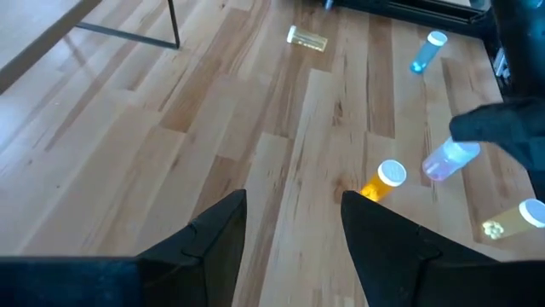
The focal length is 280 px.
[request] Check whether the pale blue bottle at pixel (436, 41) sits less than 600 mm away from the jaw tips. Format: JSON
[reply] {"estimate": true}
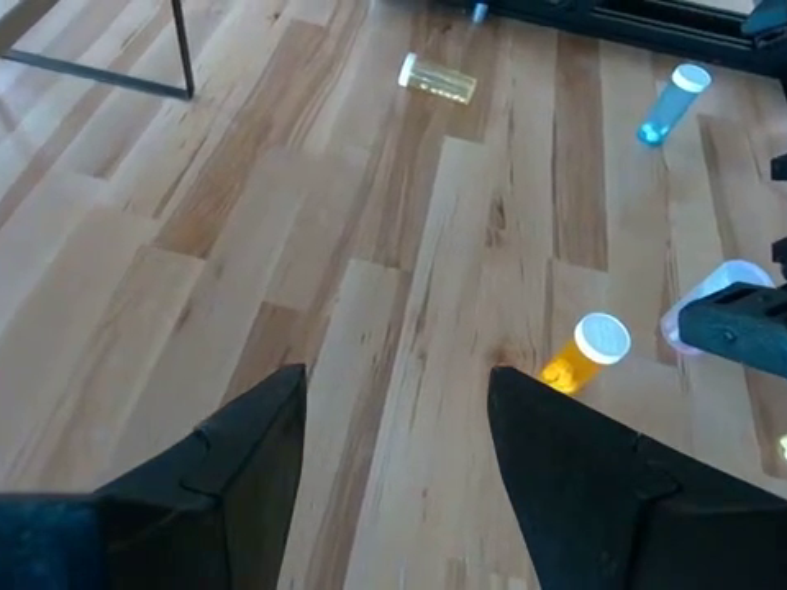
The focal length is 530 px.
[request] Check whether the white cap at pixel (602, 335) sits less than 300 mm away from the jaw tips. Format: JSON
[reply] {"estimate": true}
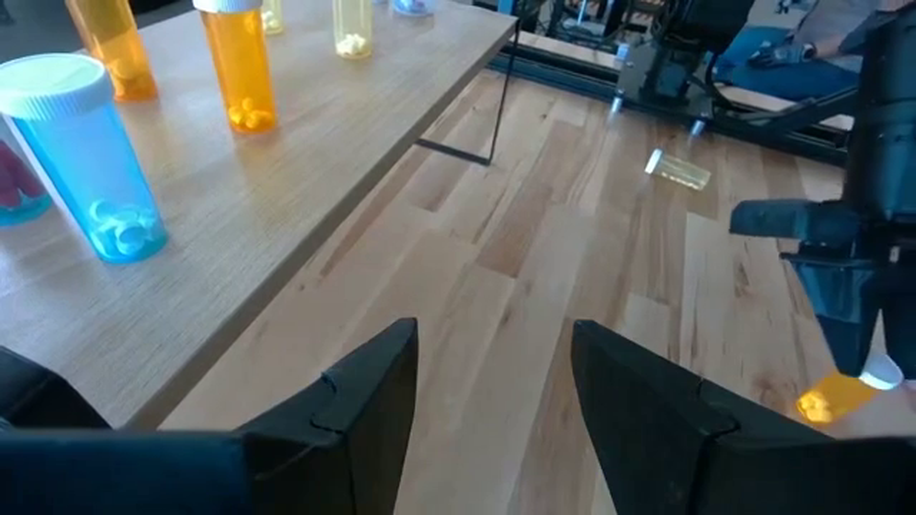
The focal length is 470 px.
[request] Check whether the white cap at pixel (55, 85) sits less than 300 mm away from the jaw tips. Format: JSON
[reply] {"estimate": true}
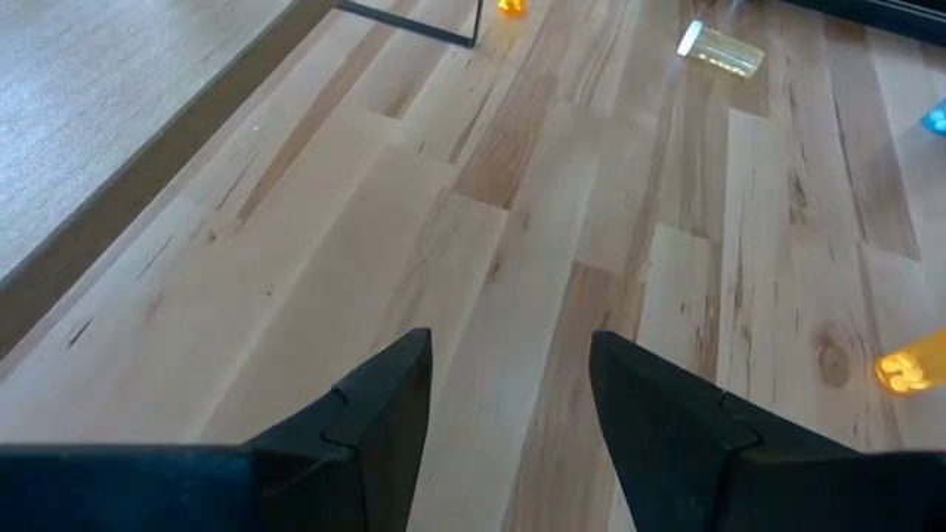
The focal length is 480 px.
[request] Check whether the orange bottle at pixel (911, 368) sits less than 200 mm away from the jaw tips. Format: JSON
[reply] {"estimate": false}
